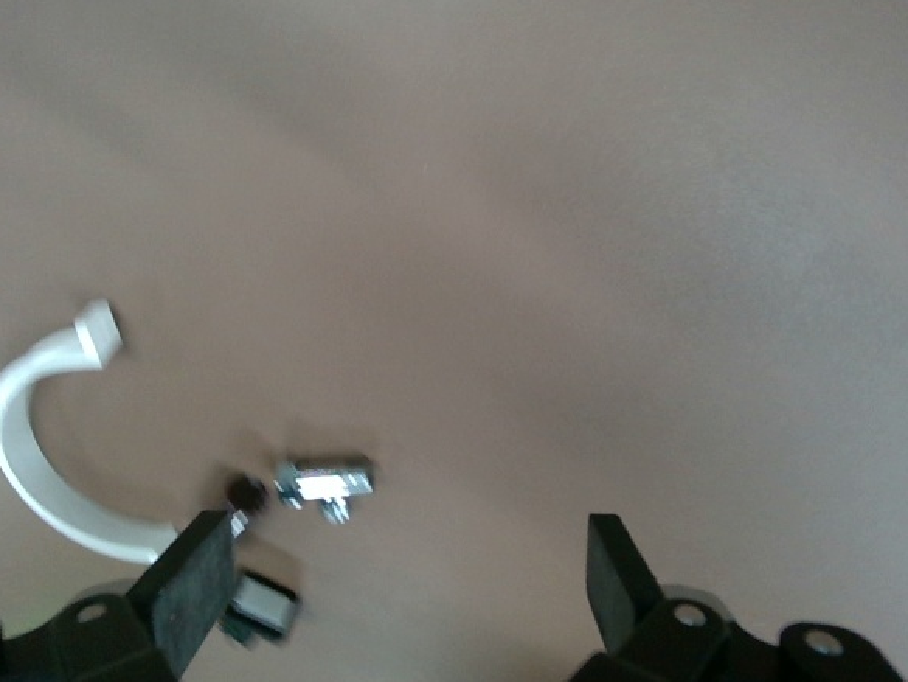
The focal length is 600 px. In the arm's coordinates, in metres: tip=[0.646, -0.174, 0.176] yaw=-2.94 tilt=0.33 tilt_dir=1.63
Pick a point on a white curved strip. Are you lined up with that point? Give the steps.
White curved strip: pixel (86, 347)
Spot straight below the gripper: (443, 298)
Offset right in the picture ≈ -0.199 m
Offset up in the picture ≈ -0.023 m
Picture right, in the arm's axes = (cos(yaw), sin(yaw)) = (cos(-2.94), sin(-2.94)) = (-0.980, -0.200)
Picture up, in the arm's axes = (-sin(yaw), cos(yaw)) = (0.200, -0.980)
Move = offset right × picture right + offset up × picture up = -0.199 × (-0.980, -0.200) + (-0.023) × (0.200, -0.980) = (0.190, 0.062) m
New position = tip + move = (0.646, -0.174) + (0.190, 0.062) = (0.836, -0.112) m
Distance to move = √(0.190² + 0.062²) = 0.200 m
Lined up (within 0.02 m)? 0.200 ≥ 0.02, so no
